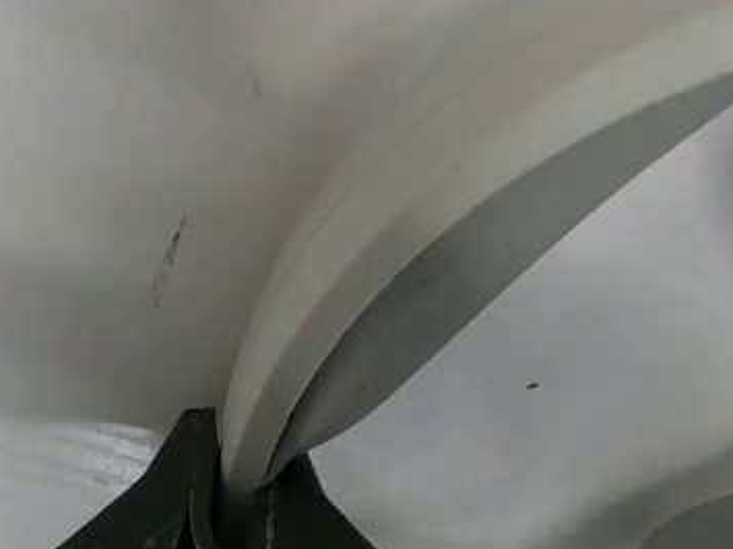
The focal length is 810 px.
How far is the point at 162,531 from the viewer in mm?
88

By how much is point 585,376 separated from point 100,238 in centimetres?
11.2

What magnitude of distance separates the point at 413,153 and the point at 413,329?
2.7 cm

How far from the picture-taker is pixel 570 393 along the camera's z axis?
186 millimetres

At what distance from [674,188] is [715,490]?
96 mm

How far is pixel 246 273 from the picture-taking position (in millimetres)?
142

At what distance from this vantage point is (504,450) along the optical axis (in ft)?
0.61

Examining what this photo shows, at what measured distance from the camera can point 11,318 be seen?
127 millimetres

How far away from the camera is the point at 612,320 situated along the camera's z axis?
183 mm

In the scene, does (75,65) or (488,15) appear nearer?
(75,65)

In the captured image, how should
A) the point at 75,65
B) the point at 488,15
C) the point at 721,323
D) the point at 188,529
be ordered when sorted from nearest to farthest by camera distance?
the point at 188,529 → the point at 75,65 → the point at 488,15 → the point at 721,323

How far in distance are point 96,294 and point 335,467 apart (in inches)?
2.52

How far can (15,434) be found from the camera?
134 mm

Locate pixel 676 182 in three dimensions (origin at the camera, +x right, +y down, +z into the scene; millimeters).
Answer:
(63, -18, 175)

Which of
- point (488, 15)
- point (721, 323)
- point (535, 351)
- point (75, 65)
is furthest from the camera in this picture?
point (721, 323)

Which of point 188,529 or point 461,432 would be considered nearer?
point 188,529

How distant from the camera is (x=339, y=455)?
0.544 feet

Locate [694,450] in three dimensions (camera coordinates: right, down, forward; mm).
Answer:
(84, 46, 214)

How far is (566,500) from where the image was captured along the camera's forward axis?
0.20 metres

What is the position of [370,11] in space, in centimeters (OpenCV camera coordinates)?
(0.0, -4.2, 13.4)

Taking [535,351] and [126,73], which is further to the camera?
[535,351]

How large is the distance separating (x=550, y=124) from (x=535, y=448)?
4.60 inches

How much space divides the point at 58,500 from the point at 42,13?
0.09 m
